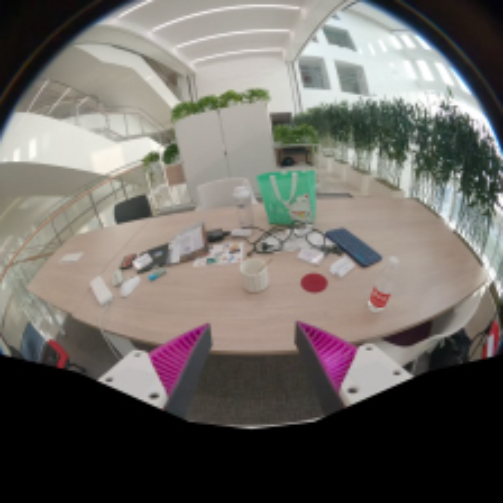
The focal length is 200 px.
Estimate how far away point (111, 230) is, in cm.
131.1
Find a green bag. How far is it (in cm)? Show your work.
Pixel: (286, 196)
Endpoints: (263, 198), (315, 198)
Size in pixels = 315 - 263 = 52 px
True size: about 24.3 cm
Distance from the camera = focal length * true size / size in pixels = 200 * 24.3 / 52 = 93.5 cm
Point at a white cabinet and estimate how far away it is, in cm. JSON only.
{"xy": [225, 144], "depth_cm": 271.8}
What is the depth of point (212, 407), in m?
1.010
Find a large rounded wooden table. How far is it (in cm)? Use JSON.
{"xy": [135, 315], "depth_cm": 56.8}
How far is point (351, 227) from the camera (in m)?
0.861
